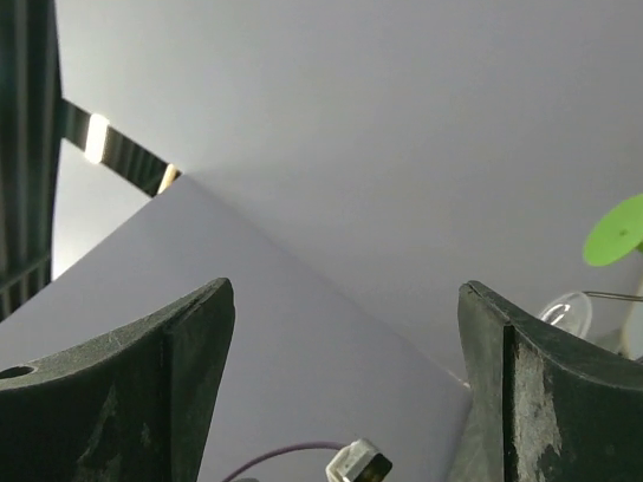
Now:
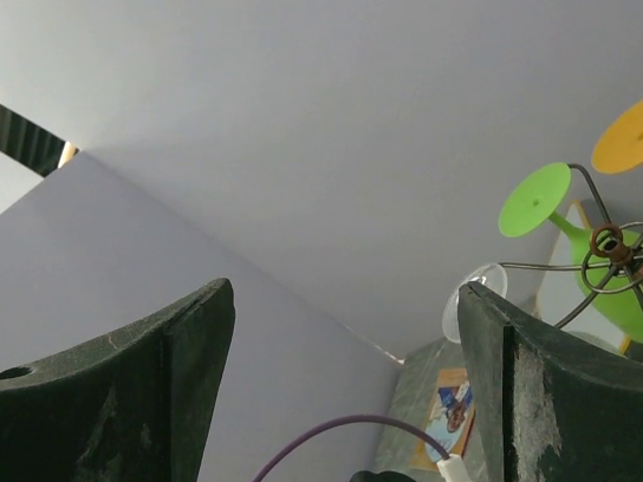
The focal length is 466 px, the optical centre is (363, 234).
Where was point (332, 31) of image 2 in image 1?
[417, 63]
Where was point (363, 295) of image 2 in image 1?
[437, 319]
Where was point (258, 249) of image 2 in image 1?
[336, 270]
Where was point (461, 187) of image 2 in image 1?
[542, 214]
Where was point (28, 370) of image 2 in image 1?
on the gripper
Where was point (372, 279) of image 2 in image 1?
[448, 303]
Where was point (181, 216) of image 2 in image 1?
[267, 236]
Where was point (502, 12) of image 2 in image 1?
[588, 41]
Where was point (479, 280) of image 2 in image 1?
[562, 308]
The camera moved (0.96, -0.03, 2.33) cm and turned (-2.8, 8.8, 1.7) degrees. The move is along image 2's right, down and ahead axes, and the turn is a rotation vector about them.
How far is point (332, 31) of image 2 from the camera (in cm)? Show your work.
Match in image 1: (417, 63)
Lens distortion: small
With the camera's turn undone = (417, 63) rotated by (2.8, -8.8, -1.7) degrees = (340, 37)
Parallax in x = 340 − 332 = 8 px, too small to triangulate
Depth ≈ 65.6 cm
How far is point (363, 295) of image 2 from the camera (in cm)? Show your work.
Match in image 1: (437, 319)
Lens distortion: small
With the camera's turn undone = (437, 319) rotated by (2.8, -8.8, -1.7) degrees = (367, 294)
Parallax in x = 367 − 363 = 4 px, too small to triangulate
Depth ≈ 104.6 cm
